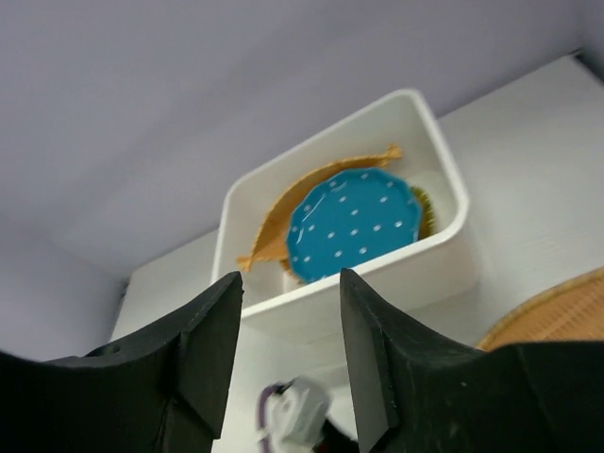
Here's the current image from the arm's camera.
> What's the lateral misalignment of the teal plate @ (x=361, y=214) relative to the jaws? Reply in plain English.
Centering the tool tip on the teal plate @ (x=361, y=214) calls for a sideways translation of 8.9cm to the right.
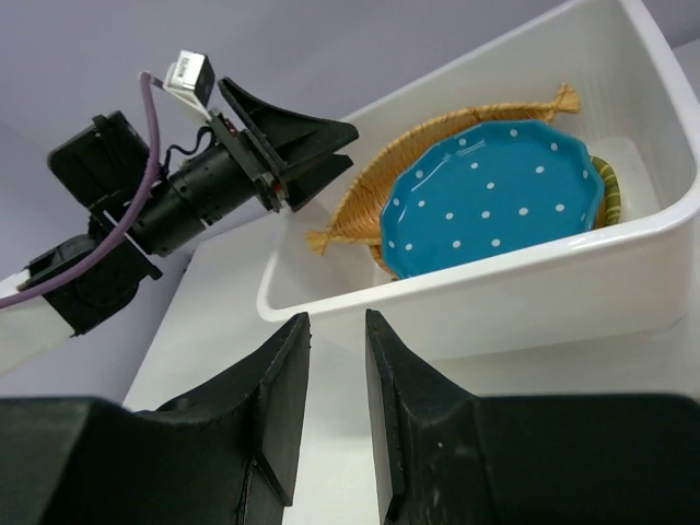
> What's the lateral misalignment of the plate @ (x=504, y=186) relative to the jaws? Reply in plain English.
Centering the tool tip on the plate @ (x=504, y=186) calls for a sideways translation of 14.6cm to the right.
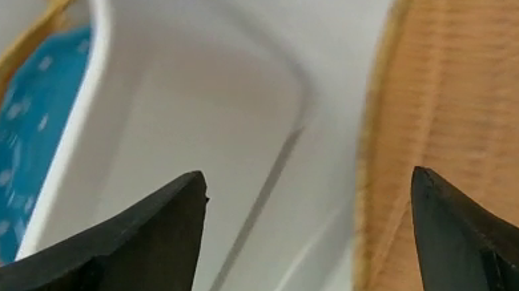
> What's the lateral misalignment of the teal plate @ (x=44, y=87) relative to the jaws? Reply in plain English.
Centering the tool tip on the teal plate @ (x=44, y=87) calls for a sideways translation of 21.3cm to the left.
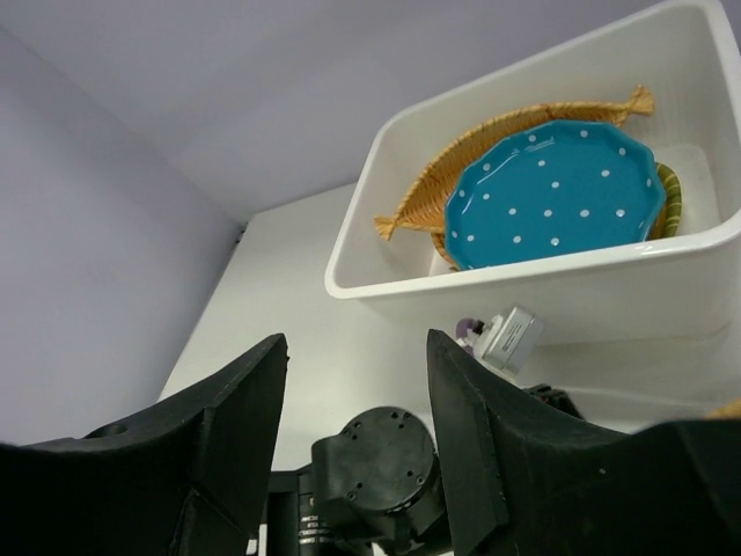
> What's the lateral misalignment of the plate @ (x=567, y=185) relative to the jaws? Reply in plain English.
Centering the tool tip on the plate @ (x=567, y=185) calls for a sideways translation of 19.3cm to the right.
